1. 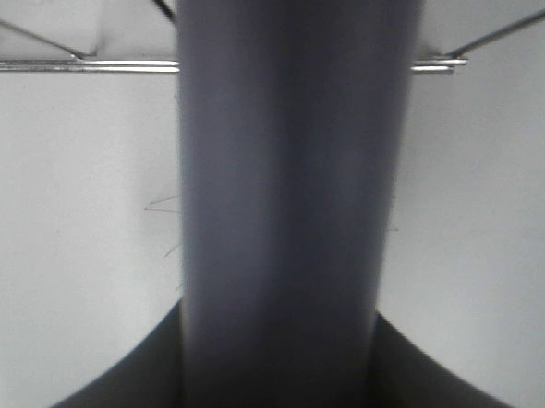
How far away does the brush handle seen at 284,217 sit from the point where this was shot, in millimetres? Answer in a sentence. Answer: The depth of the brush handle seen at 284,217 is 66 mm.
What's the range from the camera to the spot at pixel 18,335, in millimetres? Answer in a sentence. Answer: The range from the camera to the spot at pixel 18,335 is 155 mm.
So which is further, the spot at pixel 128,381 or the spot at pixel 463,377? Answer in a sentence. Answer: Out of the spot at pixel 128,381 and the spot at pixel 463,377, the one further from the camera is the spot at pixel 463,377.
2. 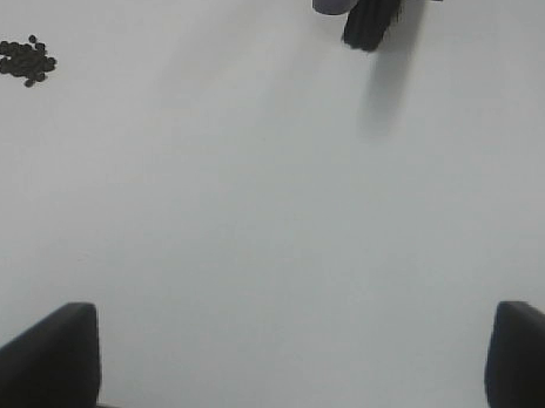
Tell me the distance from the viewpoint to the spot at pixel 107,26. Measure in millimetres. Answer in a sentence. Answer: The camera's distance to the spot at pixel 107,26 comes out to 552 mm.
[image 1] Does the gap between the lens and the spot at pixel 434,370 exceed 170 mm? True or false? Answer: false
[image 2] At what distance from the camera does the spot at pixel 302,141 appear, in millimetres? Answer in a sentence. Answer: From where the picture was taken, the spot at pixel 302,141 is about 458 mm away.
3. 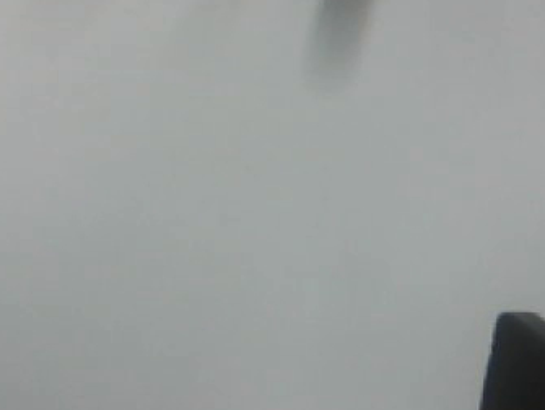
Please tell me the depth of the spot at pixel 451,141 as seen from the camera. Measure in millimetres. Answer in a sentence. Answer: Along the camera's viewing axis, the spot at pixel 451,141 is 443 mm out.
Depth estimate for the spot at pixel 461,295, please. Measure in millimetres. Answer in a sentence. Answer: The estimated depth of the spot at pixel 461,295 from the camera is 389 mm.
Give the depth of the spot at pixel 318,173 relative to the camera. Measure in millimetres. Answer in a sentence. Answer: Relative to the camera, the spot at pixel 318,173 sits at a depth of 426 mm.
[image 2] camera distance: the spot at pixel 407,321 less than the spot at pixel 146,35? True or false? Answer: true
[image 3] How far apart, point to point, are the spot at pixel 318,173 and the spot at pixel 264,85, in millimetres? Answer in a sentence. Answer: As the crow flies, the spot at pixel 318,173 to the spot at pixel 264,85 is 68 mm.
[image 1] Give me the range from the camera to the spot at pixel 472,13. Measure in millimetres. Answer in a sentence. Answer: The estimated depth of the spot at pixel 472,13 from the camera is 129 mm.
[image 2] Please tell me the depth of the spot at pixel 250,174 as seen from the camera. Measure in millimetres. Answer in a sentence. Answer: The spot at pixel 250,174 is at a depth of 440 mm.
